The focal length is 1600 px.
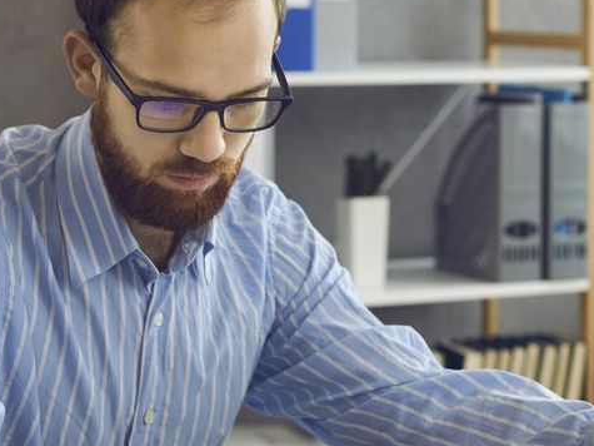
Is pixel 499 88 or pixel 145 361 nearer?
pixel 145 361

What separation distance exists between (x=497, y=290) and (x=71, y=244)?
154 cm

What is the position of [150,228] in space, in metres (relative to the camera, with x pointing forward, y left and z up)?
(1.67, 0.15, -0.01)

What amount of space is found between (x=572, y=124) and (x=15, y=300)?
171 cm

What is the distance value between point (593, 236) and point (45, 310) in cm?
172

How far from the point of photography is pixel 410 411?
1.61 meters

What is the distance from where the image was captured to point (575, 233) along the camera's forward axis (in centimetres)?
312

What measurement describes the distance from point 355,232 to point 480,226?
0.27 meters

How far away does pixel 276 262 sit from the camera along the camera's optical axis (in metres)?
1.82

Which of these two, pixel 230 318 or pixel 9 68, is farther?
pixel 9 68

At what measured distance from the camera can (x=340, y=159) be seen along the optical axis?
10.7 ft

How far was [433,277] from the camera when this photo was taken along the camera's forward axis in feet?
10.4

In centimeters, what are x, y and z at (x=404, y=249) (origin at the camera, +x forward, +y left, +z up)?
(336, -23, -6)

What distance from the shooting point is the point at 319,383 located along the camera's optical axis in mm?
1734

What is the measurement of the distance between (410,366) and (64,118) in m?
1.52

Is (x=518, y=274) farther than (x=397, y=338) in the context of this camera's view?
Yes

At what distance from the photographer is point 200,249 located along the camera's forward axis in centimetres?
171

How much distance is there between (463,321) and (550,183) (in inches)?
18.4

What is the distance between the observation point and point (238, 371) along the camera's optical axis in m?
1.78

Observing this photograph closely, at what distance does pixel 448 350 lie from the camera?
316cm

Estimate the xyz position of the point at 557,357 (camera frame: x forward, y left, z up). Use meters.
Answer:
(3.16, -0.52, -0.27)
